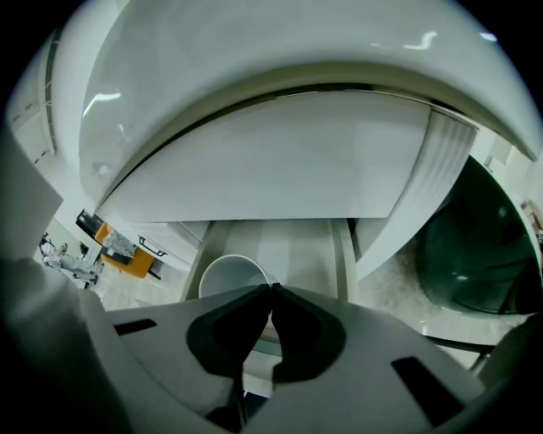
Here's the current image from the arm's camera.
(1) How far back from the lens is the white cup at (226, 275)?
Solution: approx. 130 mm
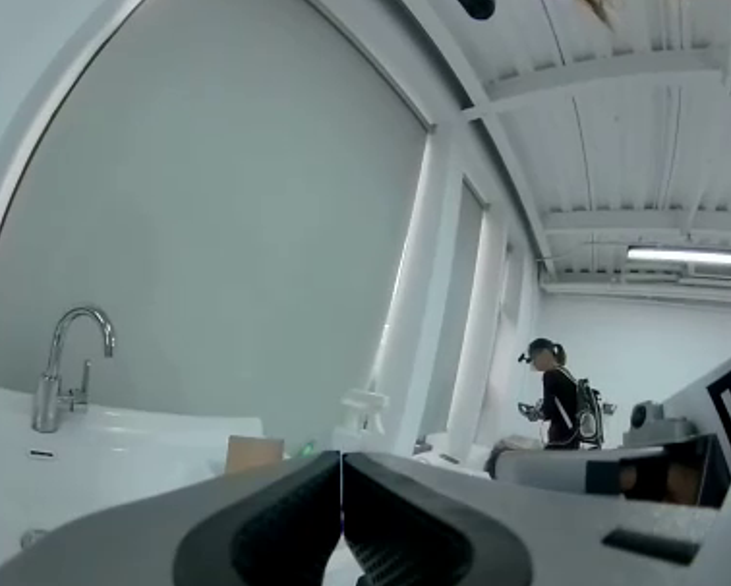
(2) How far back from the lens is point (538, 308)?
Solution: approx. 3609 mm
